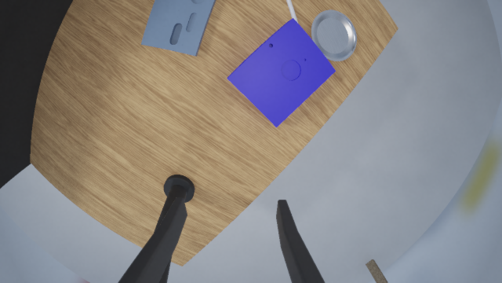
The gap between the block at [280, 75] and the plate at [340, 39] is 0.8 centimeters.
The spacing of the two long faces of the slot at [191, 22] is 1.4 centimeters.
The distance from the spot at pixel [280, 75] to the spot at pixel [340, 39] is 20.4 centimeters.
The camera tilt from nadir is 23 degrees.
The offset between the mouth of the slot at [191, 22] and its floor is 0.6 centimeters.
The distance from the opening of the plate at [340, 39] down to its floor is 1.0 centimeters.
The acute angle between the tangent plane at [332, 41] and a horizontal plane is 0 degrees.
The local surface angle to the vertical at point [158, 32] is 90 degrees.
